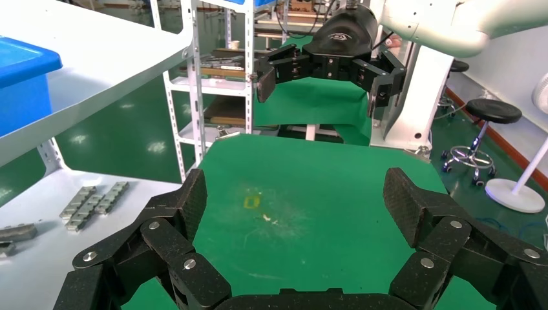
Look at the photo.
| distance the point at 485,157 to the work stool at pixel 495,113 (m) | 0.6 |
